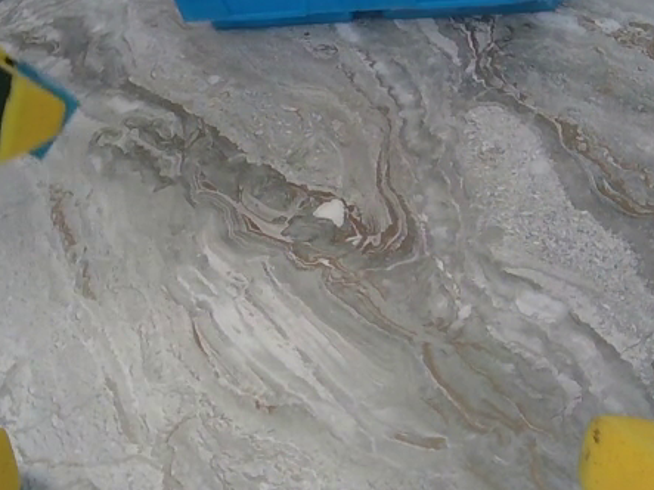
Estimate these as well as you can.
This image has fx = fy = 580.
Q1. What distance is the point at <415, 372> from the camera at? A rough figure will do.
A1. Roughly 12 inches.

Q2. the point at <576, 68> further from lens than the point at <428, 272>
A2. Yep

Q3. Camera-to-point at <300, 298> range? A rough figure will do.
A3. I'd estimate 13 inches.

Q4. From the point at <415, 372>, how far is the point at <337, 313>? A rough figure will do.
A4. About 2 inches.

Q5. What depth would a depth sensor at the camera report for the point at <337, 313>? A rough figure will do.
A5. Approximately 13 inches.

